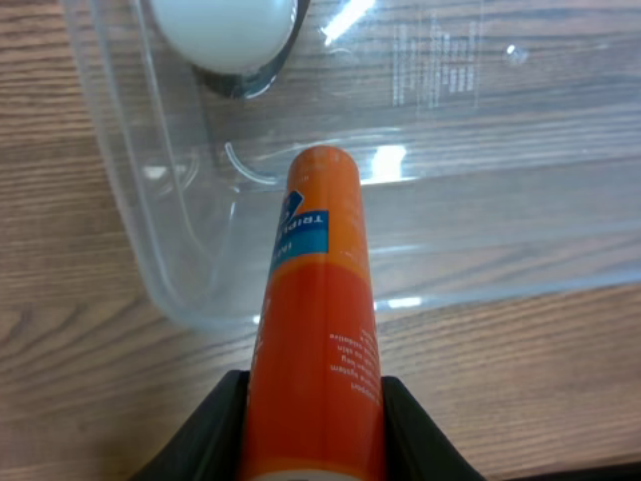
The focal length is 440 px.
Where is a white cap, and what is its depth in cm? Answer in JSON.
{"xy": [230, 34], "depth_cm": 8.9}
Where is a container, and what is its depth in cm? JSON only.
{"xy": [529, 115], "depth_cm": 21.9}
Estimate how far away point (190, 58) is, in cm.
9.3
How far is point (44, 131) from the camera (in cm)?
20.4
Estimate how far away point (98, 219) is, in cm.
22.4
